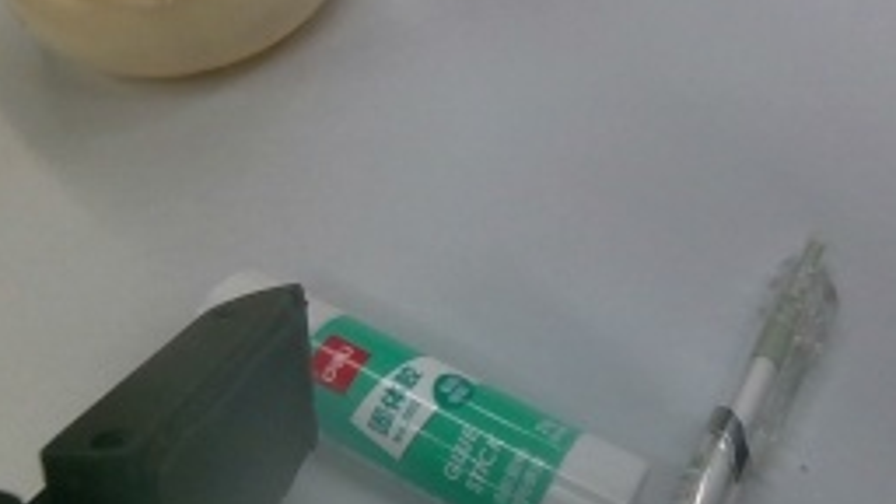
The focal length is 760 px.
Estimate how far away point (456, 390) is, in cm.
14.7
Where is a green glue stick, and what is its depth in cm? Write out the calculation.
Location: (544, 481)
Edges: (427, 495), (481, 385)
Size in the image = √((481 - 427)² + (495 - 385)²) = 123 px
Real size ≈ 2.3 cm
Distance from the camera = focal length · real size / size in the image = 760 · 2.3 / 123 = 14.2 cm
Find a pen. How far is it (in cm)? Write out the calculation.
Location: (743, 425)
Edges: (690, 460), (741, 484)
Size in the image = √((741 - 690)² + (484 - 460)²) = 56 px
Real size ≈ 1.1 cm
Distance from the camera = focal length · real size / size in the image = 760 · 1.1 / 56 = 14.9 cm
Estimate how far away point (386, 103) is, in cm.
21.9
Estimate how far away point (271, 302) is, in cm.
9.0
